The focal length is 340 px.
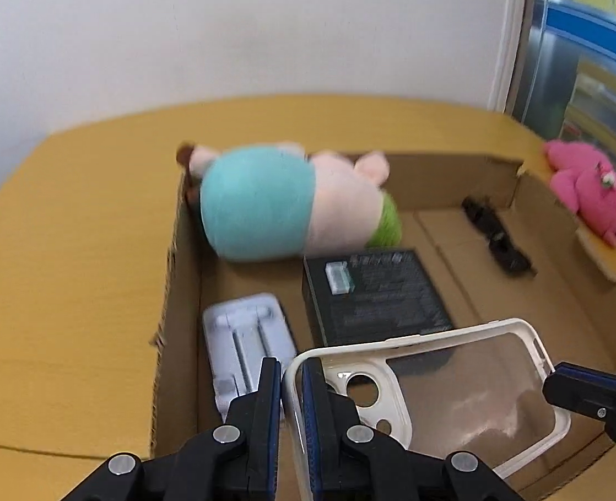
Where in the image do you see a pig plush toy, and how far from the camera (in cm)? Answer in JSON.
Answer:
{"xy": [282, 207], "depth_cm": 27.2}

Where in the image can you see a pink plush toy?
(590, 196)

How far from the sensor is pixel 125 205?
1.379 feet

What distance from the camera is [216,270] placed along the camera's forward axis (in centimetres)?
32.2

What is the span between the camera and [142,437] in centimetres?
20.2

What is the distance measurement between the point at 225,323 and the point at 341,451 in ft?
0.634

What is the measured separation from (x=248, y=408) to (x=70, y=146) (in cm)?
79.3

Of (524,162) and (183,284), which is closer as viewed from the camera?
(183,284)

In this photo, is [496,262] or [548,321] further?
[496,262]

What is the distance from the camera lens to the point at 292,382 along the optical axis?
117mm

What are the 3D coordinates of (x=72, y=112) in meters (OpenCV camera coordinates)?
(-0.608, -0.381, 0.681)

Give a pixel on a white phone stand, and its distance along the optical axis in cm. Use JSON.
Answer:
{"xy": [247, 344], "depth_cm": 24.0}

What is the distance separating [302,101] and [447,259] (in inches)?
23.00

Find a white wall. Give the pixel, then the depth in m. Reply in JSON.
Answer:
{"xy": [237, 9], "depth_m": 0.640}

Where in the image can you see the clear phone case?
(458, 389)

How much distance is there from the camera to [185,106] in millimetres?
752

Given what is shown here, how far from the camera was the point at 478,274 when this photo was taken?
0.342 metres

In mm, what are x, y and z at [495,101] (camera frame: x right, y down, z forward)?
(626, -507, 930)

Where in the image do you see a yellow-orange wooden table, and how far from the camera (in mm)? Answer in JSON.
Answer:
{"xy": [17, 318], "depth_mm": 266}

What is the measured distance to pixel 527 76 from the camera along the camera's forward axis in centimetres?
83.4

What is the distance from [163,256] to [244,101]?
56.5 cm

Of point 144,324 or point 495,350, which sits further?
point 144,324

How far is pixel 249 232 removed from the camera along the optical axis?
0.274 m
